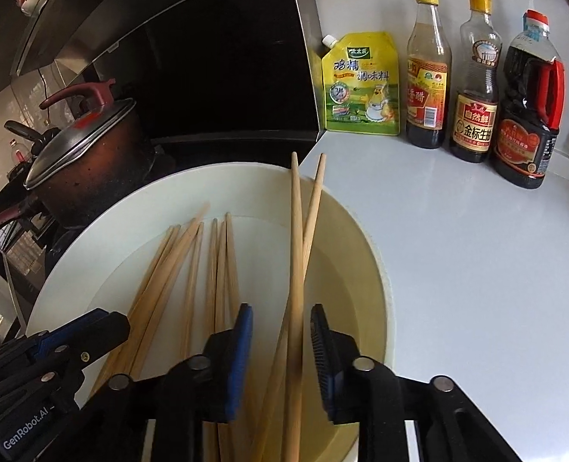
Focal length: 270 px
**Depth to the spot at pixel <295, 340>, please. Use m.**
0.101 m.

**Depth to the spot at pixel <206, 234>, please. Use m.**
0.254 m.

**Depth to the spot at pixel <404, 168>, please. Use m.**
0.321 m.

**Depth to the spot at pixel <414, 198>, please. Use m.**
0.277 m.

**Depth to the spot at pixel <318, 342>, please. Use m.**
0.094 m.

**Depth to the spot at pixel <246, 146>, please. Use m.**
0.443 m.

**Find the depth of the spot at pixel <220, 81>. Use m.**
0.408 m.

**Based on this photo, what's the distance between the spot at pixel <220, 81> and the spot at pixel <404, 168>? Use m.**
0.338 m.

